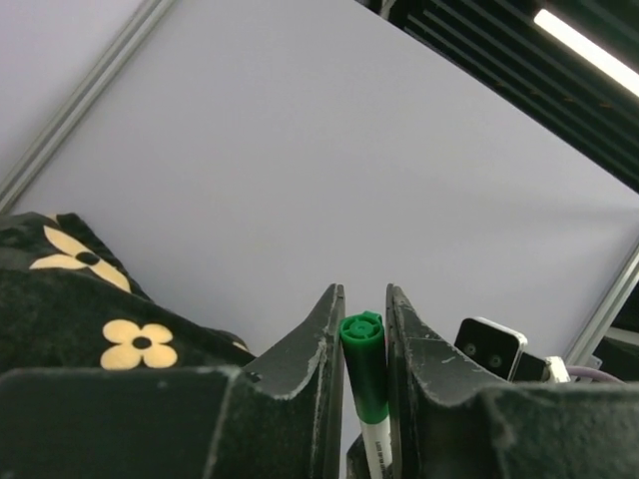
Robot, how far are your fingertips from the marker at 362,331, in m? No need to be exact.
0.03 m from the fingertips.
